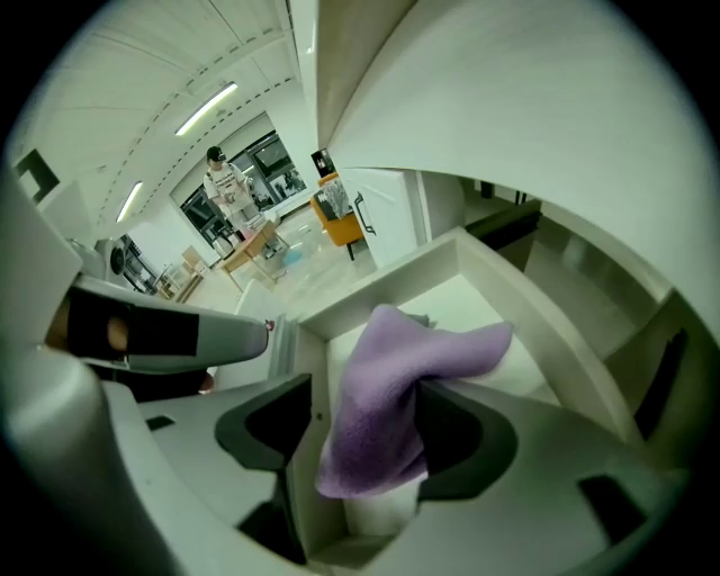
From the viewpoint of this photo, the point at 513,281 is 10.3 centimeters away.
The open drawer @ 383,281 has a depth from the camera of 18.1 centimeters.
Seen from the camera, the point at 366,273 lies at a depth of 112.8 centimeters.
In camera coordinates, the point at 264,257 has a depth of 219.8 centimeters.
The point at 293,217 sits 346.5 centimeters from the camera.
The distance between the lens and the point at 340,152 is 34.5 centimeters.
